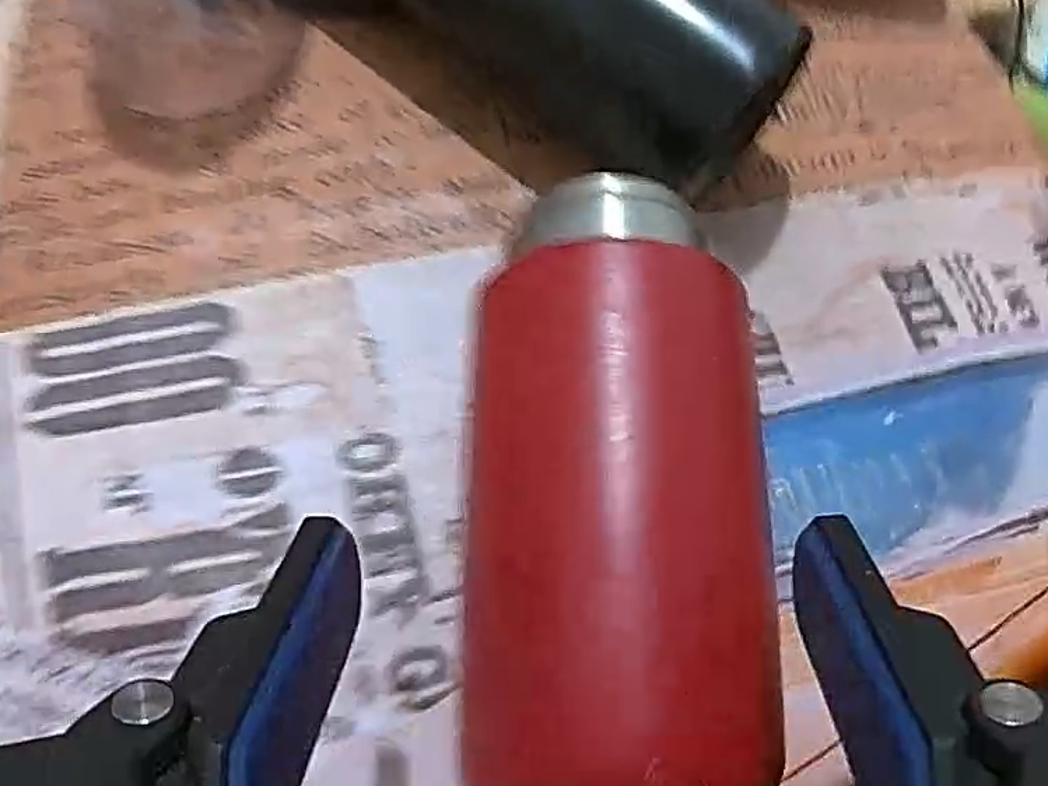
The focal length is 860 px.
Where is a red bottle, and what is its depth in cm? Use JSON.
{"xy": [619, 604], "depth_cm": 13.0}
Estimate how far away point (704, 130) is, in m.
0.20
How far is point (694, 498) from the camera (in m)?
0.14
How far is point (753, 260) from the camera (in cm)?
24.1
